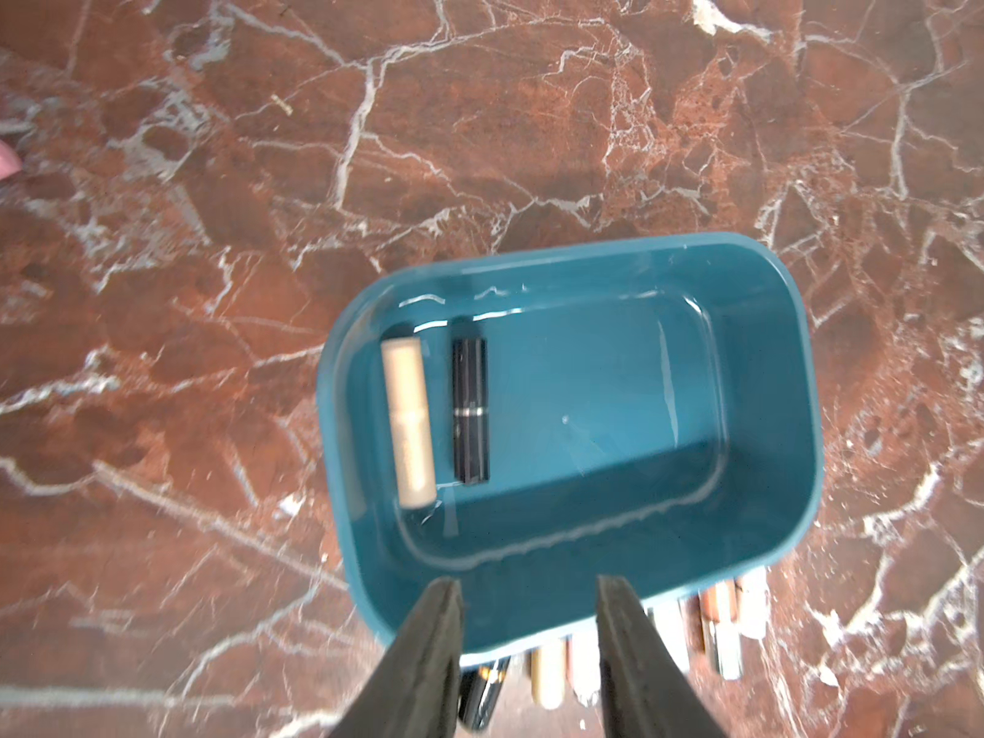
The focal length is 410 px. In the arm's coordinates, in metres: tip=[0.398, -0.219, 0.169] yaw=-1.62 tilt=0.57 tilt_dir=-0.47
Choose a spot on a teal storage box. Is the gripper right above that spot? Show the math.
Teal storage box: pixel (655, 426)
Where the gripper would land: (466, 476)
Offset right in the picture ≈ 0.126 m
Offset up in the picture ≈ 0.021 m
Picture right, in the arm's axes = (cos(yaw), sin(yaw)) = (cos(-1.62), sin(-1.62)) = (-0.049, -0.999)
Picture up, in the arm's axes = (-sin(yaw), cos(yaw)) = (0.999, -0.049)
Move = offset right · picture right + offset up · picture up = 0.126 · (-0.049, -0.999) + 0.021 · (0.999, -0.049) = (0.015, -0.127) m
Goal = tip + move = (0.398, -0.219) + (0.015, -0.127) = (0.413, -0.346) m
Length of the move = √(0.015² + (-0.127)²) = 0.128 m
Lined up (within 0.02 m)? 0.128 ≥ 0.02, so no
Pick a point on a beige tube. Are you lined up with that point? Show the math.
Beige tube: pixel (401, 349)
Where the gripper would land: (466, 476)
Offset right in the picture ≈ -0.033 m
Offset up in the picture ≈ 0.065 m
Picture right, in the arm's axes = (cos(yaw), sin(yaw)) = (cos(-1.62), sin(-1.62)) = (-0.049, -0.999)
Picture up, in the arm's axes = (-sin(yaw), cos(yaw)) = (0.999, -0.049)
Move = offset right · picture right + offset up · picture up = -0.033 · (-0.049, -0.999) + 0.065 · (0.999, -0.049) = (0.067, 0.030) m
Goal = tip + move = (0.398, -0.219) + (0.067, 0.030) = (0.465, -0.189) m
Length of the move = √(0.067² + 0.030²) = 0.073 m
Lined up (within 0.02 m)? 0.073 ≥ 0.02, so no
